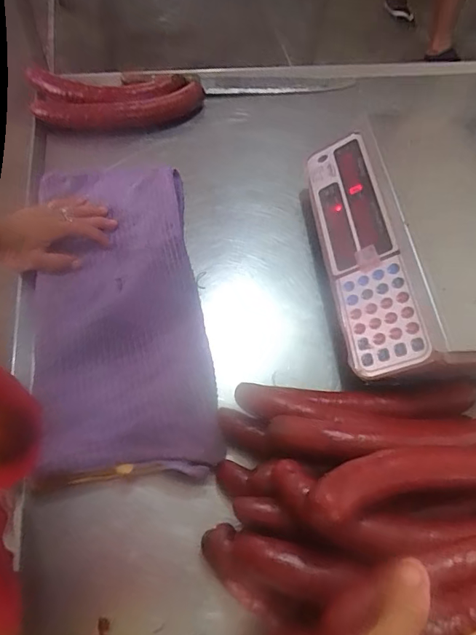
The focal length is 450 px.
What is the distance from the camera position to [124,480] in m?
0.456

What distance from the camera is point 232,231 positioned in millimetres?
630

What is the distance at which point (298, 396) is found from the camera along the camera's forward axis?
18.60 inches

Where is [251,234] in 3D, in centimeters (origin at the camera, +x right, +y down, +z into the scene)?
(1.9, -11.8, 63.1)

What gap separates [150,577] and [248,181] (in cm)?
53.4

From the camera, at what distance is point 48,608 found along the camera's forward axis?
0.394m

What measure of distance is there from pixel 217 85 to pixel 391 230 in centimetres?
45.5

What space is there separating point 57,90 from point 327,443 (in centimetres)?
67.6

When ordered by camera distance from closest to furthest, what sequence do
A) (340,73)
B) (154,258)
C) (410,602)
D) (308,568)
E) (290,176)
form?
1. (410,602)
2. (308,568)
3. (154,258)
4. (290,176)
5. (340,73)

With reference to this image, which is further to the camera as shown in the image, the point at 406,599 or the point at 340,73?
the point at 340,73

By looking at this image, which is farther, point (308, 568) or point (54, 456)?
point (54, 456)

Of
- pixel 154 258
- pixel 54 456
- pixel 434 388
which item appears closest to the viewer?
pixel 54 456

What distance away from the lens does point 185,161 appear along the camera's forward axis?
2.268 feet

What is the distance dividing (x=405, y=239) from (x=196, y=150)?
366 millimetres

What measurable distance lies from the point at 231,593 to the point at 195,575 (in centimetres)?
4.0

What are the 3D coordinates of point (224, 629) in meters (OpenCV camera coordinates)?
(-0.012, 0.276, 0.396)

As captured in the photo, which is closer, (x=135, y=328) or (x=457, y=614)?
(x=457, y=614)

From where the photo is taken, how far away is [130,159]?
0.677m

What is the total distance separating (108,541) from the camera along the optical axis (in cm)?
43.0

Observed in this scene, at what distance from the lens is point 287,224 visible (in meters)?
0.643

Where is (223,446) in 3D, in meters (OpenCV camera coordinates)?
(-0.015, 0.133, 0.462)

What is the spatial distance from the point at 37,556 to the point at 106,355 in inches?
8.08

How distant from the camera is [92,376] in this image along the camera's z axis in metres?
0.495
